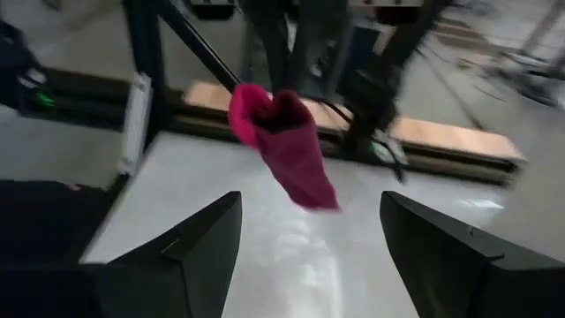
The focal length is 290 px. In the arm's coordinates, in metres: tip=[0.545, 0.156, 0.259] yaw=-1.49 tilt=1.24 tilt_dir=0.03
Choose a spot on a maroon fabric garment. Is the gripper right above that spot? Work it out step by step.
Maroon fabric garment: at (274, 124)
Where the gripper would land: below the image
Gap right in the image ≈ -0.012 m
Gap up in the image ≈ 0.094 m
Image right, in the arm's axes = (cos(yaw), sin(yaw)) = (cos(-1.49), sin(-1.49)) = (0.081, -0.997)
Image up, in the arm's axes = (-sin(yaw), cos(yaw)) = (0.997, 0.081)
Move = gap right * image right + gap up * image up = -0.012 * (0.081, -0.997) + 0.094 * (0.997, 0.081) = (0.093, 0.020) m
Goal = tip + move = (0.545, 0.156) + (0.093, 0.020) = (0.638, 0.176) m
Distance to move = sqrt(0.093^2 + 0.020^2) = 0.095 m
Lined up (within 0.02 m)? 0.095 >= 0.02, so no
